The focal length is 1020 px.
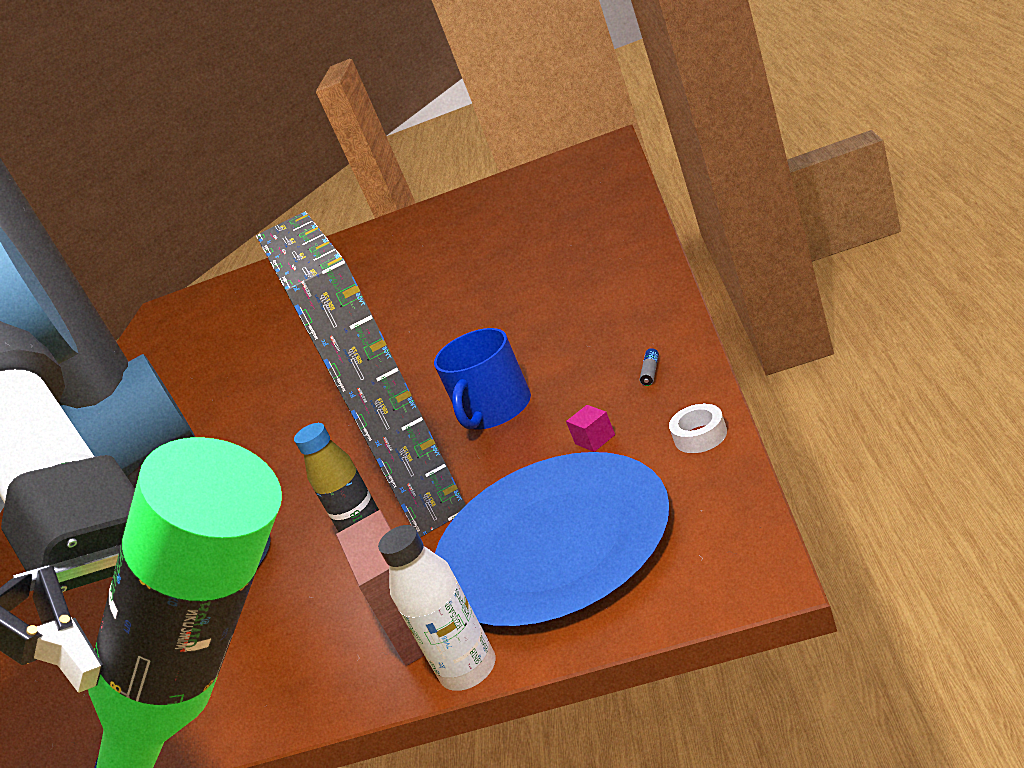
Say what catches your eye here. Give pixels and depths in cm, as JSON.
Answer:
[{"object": "bottle", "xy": [334, 477], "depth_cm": 93.1}]

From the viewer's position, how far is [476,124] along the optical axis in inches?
192.38

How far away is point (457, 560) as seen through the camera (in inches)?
35.42

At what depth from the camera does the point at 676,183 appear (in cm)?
338.3

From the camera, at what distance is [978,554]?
164.2cm

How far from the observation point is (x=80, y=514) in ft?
1.695

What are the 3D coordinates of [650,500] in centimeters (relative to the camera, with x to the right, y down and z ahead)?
(11.8, 9.9, 87.1)

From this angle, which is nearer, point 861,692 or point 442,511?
point 442,511

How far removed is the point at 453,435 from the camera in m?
1.104

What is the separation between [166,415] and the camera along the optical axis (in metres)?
0.936

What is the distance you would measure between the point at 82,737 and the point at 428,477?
37.9 centimetres

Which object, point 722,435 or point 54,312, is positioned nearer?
point 54,312

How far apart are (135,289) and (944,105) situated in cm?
310.1

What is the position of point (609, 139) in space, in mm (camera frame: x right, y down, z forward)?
(165, -415, 1733)

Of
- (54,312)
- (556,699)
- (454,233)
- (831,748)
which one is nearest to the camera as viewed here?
(54,312)

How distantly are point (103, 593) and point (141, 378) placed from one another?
0.294 m

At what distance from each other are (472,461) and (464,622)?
302 mm

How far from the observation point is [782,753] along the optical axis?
147.1cm
